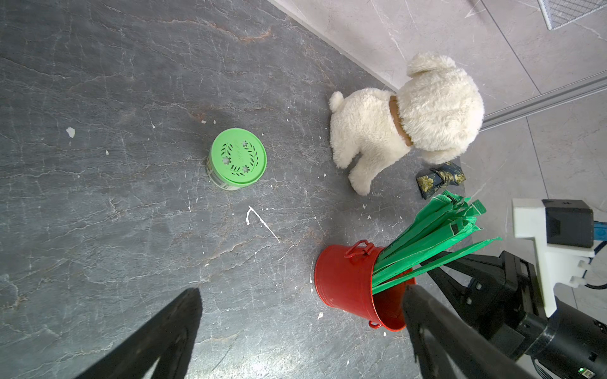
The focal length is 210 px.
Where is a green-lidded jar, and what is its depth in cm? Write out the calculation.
Pixel: (238, 157)
Opposite edges: (226, 130), (244, 187)
Span in pixels = √((244 − 226)² + (187 − 130)²) = 60 px
Physical span ≈ 6.7 cm
Depth = focal length × physical span ÷ span in pixels = 210 × 6.7 ÷ 60 = 23.4 cm
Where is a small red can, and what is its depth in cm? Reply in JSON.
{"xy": [341, 278], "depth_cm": 28.6}
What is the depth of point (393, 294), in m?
0.305
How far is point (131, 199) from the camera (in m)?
0.231
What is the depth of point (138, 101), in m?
0.252
